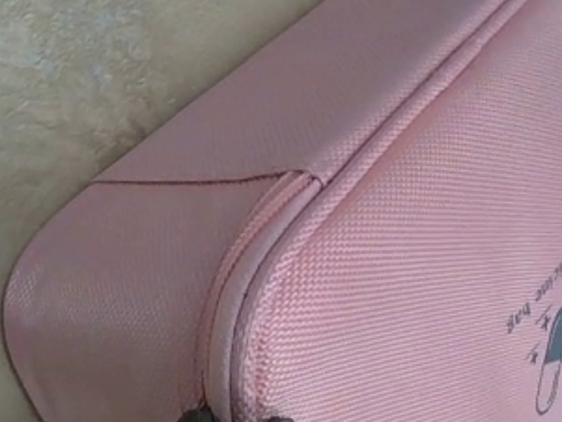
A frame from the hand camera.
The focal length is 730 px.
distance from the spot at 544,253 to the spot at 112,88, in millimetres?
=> approx. 143 millimetres
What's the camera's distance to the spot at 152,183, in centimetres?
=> approx. 18.3 centimetres
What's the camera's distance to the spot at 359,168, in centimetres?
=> approx. 15.9 centimetres
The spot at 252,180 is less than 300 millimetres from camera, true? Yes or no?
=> yes
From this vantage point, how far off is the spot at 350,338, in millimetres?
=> approx. 154 millimetres
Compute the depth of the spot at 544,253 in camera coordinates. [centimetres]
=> approx. 23.0 centimetres
